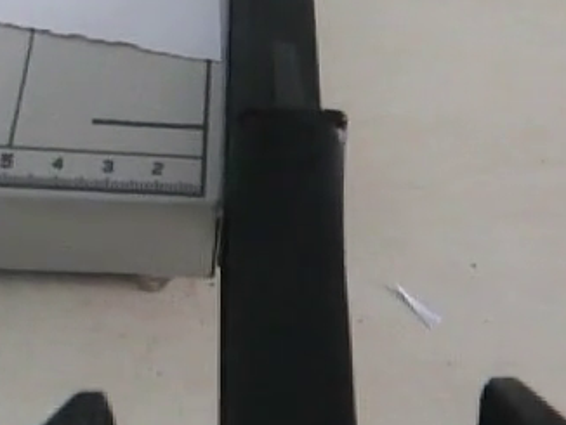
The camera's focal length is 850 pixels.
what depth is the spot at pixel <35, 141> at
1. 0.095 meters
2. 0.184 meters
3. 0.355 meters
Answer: 2.
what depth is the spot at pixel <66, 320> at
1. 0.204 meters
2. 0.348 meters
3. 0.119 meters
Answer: 1.
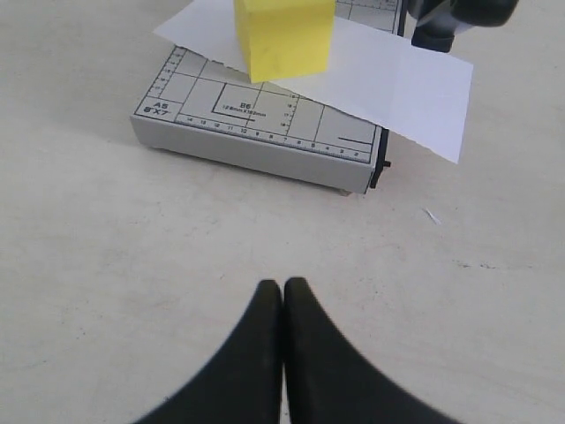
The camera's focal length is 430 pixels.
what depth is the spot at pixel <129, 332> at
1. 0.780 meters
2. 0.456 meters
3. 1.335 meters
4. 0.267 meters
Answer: 4.
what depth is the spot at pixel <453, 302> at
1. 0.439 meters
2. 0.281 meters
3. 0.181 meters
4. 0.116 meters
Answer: 2.
